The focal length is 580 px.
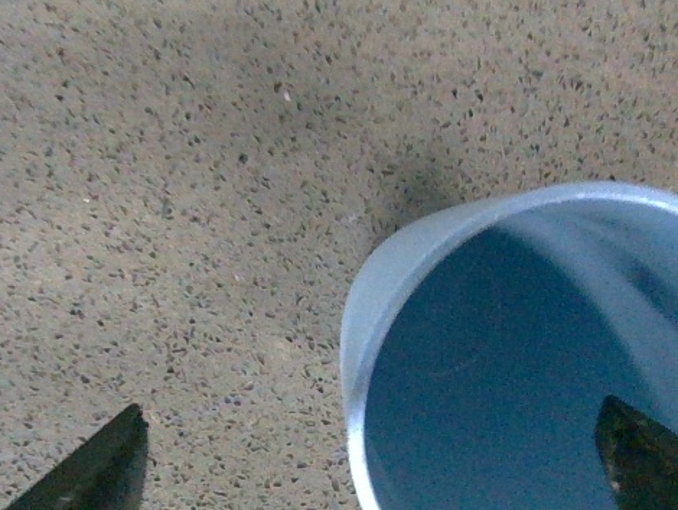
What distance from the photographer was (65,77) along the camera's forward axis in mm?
186

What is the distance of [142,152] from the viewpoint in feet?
0.622

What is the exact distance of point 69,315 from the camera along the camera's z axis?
18.9 centimetres

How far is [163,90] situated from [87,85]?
2.5cm

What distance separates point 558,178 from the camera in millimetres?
203

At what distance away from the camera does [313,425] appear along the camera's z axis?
0.653 feet

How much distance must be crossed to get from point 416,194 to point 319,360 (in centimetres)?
6.6

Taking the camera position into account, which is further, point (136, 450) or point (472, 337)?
point (472, 337)

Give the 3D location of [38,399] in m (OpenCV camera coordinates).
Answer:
(-0.103, 0.049, 0.189)

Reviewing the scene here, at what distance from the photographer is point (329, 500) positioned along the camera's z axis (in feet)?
0.659

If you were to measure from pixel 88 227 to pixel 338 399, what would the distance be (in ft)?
0.338

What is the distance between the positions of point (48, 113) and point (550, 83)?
0.167 m

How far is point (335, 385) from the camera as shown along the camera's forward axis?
0.199 m

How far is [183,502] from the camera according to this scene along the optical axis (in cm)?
19.6

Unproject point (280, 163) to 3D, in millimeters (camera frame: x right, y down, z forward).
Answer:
(-20, -30, 194)

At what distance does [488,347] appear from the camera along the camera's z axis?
0.193 m

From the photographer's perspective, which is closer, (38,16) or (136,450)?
(136,450)

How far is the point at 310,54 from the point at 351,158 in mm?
36

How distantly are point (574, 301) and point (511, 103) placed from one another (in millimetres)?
71

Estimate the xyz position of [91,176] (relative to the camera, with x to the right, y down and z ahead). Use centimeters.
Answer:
(-8.2, -2.6, 18.8)

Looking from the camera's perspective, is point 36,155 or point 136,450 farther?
point 36,155
